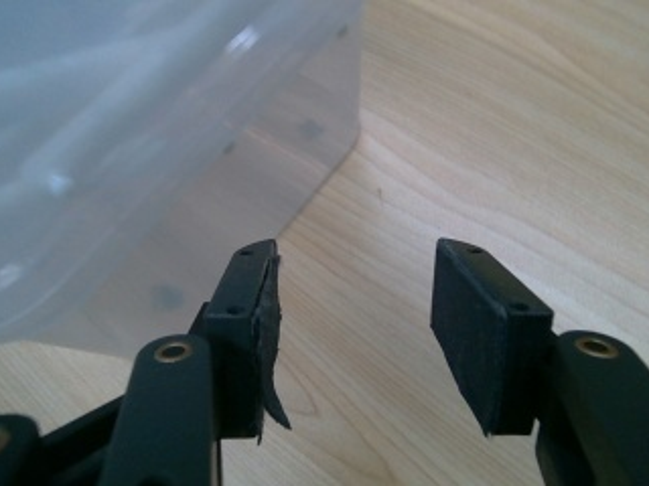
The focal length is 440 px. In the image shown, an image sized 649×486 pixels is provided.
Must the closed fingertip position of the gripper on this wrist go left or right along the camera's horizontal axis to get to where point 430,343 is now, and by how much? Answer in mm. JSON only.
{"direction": "right", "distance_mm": 39}

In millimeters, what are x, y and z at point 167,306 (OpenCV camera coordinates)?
(-62, 25, 174)

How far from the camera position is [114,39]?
0.908ft

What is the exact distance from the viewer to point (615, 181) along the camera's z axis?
214mm

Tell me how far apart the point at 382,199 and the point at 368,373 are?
0.085 meters

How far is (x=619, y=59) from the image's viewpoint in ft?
0.784

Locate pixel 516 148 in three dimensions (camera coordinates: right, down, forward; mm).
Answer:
(98, -48, 226)

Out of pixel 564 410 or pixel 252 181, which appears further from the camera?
pixel 252 181

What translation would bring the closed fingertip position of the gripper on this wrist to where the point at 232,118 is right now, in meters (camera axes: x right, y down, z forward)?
(-0.034, -0.043, 0.015)

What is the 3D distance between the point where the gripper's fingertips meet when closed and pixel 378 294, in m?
0.096

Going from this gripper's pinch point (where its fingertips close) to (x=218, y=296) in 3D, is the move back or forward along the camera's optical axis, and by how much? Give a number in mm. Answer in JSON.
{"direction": "back", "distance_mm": 33}

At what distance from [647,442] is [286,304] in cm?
16.6

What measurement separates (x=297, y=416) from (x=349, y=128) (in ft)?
0.448

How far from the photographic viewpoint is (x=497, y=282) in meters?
0.081

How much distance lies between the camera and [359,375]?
193 mm

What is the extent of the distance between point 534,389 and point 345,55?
142mm

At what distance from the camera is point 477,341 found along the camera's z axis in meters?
0.080

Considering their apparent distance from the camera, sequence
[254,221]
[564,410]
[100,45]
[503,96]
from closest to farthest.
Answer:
1. [564,410]
2. [254,221]
3. [503,96]
4. [100,45]

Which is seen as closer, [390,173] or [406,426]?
[406,426]

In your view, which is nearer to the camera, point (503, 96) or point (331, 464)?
point (331, 464)

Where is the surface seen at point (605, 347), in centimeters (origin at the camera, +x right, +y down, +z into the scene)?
(4.4, 1.6, 6.9)

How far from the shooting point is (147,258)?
0.144 metres

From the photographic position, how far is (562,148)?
223mm

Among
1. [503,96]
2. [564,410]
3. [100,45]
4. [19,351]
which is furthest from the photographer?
[100,45]

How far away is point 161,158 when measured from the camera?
116 millimetres

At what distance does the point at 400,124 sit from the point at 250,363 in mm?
192
